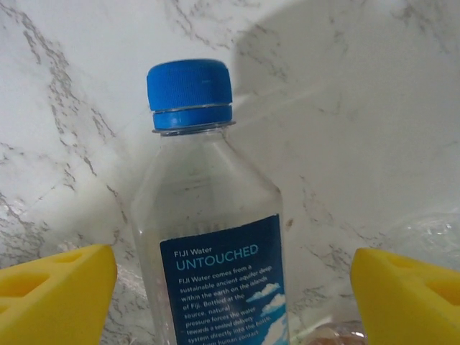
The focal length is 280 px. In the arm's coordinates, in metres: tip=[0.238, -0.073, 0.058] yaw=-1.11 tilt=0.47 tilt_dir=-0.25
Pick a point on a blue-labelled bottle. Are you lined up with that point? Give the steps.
Blue-labelled bottle: at (206, 211)
Going straight down, the gripper lands at: (231, 258)
Error right in the picture: about -0.008 m
Error up in the picture: about 0.017 m
Picture right, in the arm's axes = (cos(yaw), sin(yaw)) = (cos(-1.11), sin(-1.11)) = (0.445, -0.896)
Picture up, in the arm's axes = (-sin(yaw), cos(yaw)) = (0.896, 0.445)
Move = error right * picture right + error up * picture up = -0.008 * (0.445, -0.896) + 0.017 * (0.896, 0.445) = (0.012, 0.015) m
Target = tip + move = (0.238, -0.073) + (0.012, 0.015) = (0.250, -0.058) m
Distance to move = sqrt(0.012^2 + 0.015^2) = 0.019 m
Lined up (within 0.02 m)? 0.019 < 0.02, so yes
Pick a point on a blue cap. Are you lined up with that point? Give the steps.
Blue cap: at (189, 91)
Going straight down, the gripper lands at: (231, 258)
Error right in the picture: about -0.012 m
Error up in the picture: about 0.055 m
Picture right, in the arm's axes = (cos(yaw), sin(yaw)) = (cos(-1.11), sin(-1.11)) = (0.445, -0.896)
Picture up, in the arm's axes = (-sin(yaw), cos(yaw)) = (0.896, 0.445)
Move = error right * picture right + error up * picture up = -0.012 * (0.445, -0.896) + 0.055 * (0.896, 0.445) = (0.044, 0.035) m
Target = tip + move = (0.238, -0.073) + (0.044, 0.035) = (0.282, -0.038) m
Distance to move = sqrt(0.044^2 + 0.035^2) = 0.056 m
Lined up (within 0.02 m)? 0.056 >= 0.02, so no
